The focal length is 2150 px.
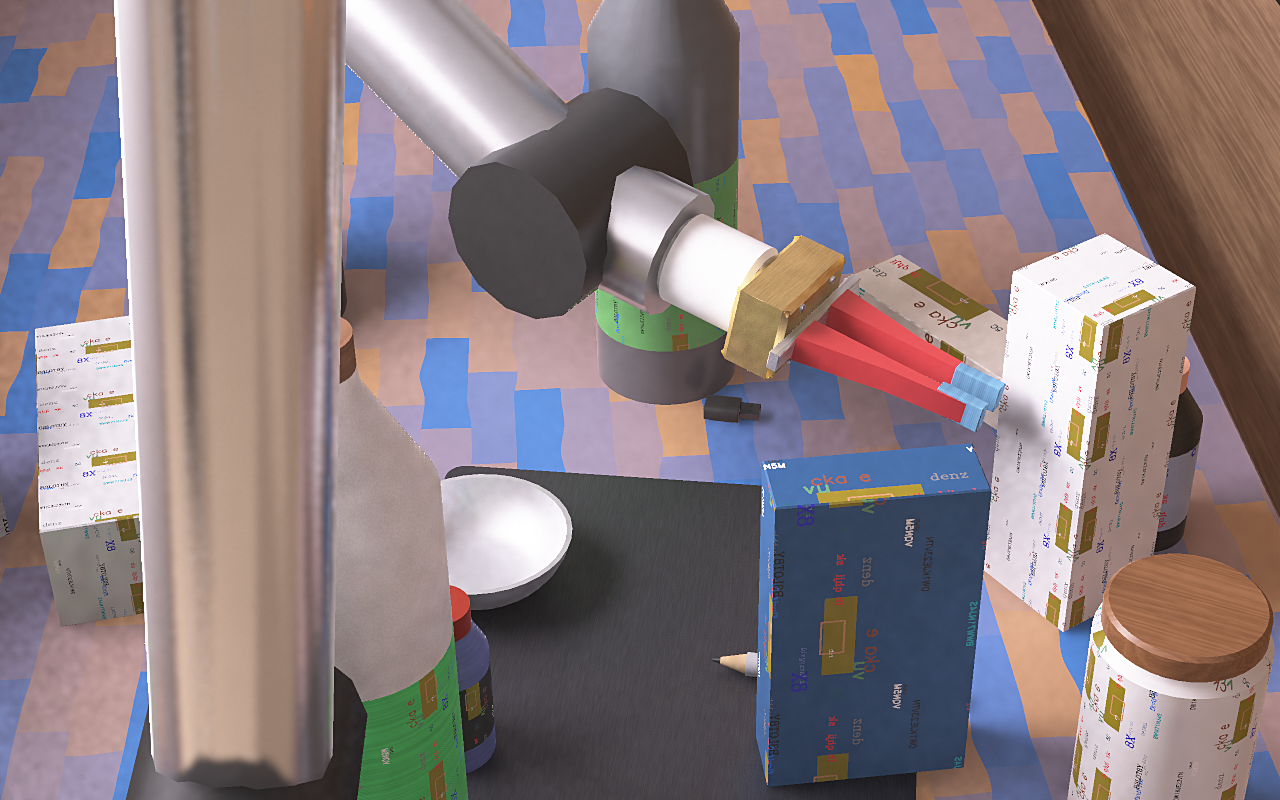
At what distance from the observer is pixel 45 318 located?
4.684ft

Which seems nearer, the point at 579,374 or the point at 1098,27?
the point at 579,374

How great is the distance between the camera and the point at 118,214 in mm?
1537

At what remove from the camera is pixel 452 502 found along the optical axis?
122.5cm

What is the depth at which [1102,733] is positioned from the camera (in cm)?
98.6

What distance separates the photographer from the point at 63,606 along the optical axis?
3.833 ft

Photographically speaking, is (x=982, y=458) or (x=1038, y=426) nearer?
(x=1038, y=426)

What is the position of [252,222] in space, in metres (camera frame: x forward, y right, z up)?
(0.624, -0.112, 0.051)

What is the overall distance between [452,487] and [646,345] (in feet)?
0.541

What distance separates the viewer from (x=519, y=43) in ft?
5.740

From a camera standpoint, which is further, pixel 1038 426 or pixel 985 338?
pixel 985 338

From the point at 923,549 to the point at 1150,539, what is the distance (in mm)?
228

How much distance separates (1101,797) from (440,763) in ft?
1.014

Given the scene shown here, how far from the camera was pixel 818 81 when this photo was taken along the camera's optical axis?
1.687 meters

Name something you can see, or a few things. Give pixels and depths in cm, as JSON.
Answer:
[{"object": "jar", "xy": [1173, 683], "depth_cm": 94.8}, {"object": "box", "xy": [868, 611], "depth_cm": 100.8}]

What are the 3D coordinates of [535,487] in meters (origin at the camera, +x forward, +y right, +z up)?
(1.216, -0.059, -0.049)

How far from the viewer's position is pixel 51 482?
1172 millimetres

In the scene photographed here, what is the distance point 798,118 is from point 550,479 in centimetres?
48.0
